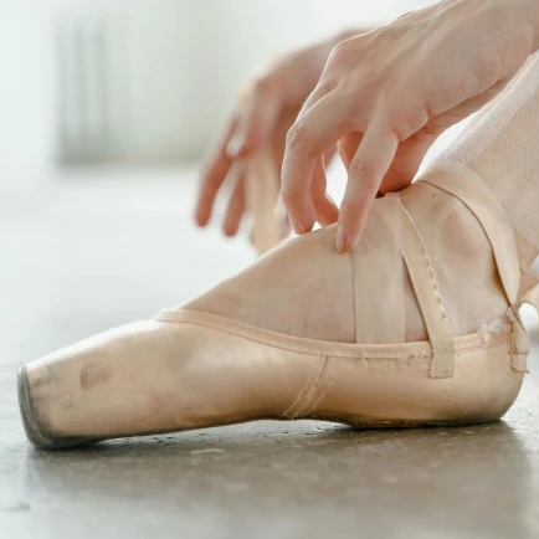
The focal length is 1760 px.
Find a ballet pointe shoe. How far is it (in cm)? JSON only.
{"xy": [287, 364], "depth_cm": 83.3}
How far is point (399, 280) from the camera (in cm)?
85.2
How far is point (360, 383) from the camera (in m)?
0.843
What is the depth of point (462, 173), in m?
0.884
